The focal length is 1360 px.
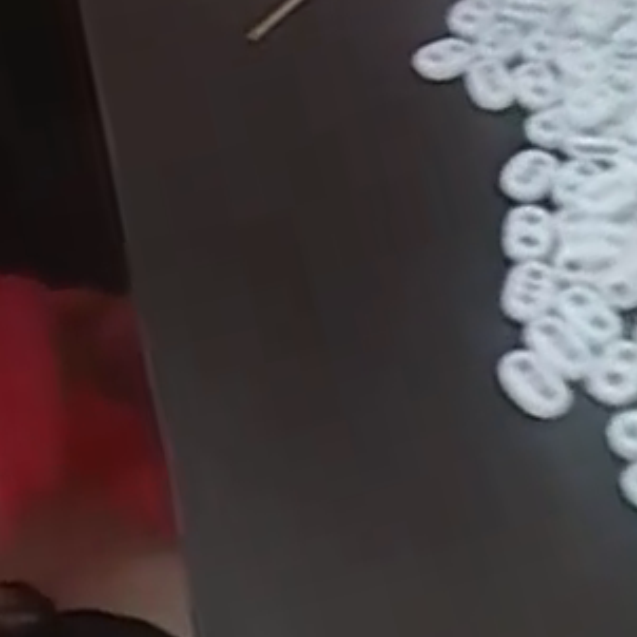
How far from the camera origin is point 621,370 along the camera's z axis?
0.40 metres

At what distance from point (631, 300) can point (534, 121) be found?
0.270 feet

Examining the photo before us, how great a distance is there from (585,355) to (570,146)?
8.7 centimetres

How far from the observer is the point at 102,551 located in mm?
1154

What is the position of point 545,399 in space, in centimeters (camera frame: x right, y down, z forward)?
(6.5, 2.3, 39.2)

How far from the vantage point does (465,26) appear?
19.44 inches

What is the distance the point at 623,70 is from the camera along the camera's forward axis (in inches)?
18.70

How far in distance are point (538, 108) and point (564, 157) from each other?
0.03 meters

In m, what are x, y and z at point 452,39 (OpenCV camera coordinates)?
(0.049, -0.101, 0.486)

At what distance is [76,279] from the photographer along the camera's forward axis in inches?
37.43

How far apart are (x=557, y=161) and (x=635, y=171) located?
0.03 m

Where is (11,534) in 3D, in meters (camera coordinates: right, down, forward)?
(-0.256, 0.179, 1.149)

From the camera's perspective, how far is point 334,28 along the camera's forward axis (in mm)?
511

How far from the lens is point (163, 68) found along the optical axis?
50.6 centimetres

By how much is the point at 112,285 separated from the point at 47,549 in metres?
0.31

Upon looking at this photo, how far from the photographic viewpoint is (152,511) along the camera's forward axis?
1153 mm

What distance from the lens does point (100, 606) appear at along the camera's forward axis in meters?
1.16
